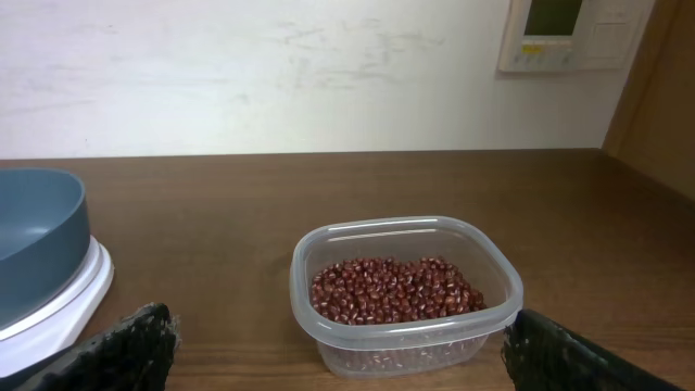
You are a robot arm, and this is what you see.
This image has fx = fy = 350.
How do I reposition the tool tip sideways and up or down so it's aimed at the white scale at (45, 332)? left: 22.6 centimeters, then down: 13.3 centimeters
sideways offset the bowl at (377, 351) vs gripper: right: 2.1 centimeters
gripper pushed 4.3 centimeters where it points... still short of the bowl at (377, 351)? yes
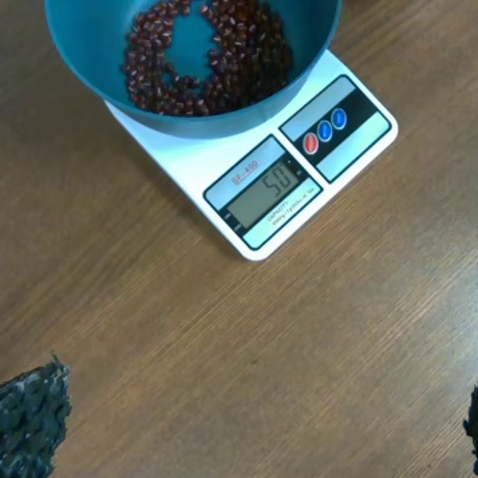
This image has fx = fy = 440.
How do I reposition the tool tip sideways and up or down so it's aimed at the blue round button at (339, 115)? right: 4.7 centimeters, then up: 1.4 centimeters
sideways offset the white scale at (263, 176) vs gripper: left: 1.0 centimeters
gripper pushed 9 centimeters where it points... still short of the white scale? yes
